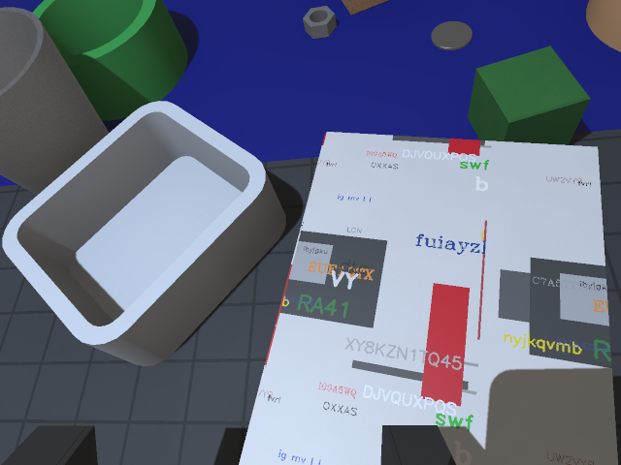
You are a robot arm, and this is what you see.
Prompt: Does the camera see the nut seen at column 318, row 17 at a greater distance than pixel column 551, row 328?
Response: Yes

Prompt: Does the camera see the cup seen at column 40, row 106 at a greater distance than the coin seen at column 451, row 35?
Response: No

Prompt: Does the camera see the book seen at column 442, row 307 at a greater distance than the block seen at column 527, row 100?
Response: No

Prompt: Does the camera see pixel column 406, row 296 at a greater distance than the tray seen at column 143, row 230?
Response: No

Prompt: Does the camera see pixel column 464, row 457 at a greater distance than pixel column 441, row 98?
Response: No

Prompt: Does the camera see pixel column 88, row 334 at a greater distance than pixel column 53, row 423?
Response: No

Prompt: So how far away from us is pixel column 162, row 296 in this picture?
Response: 7.7 inches

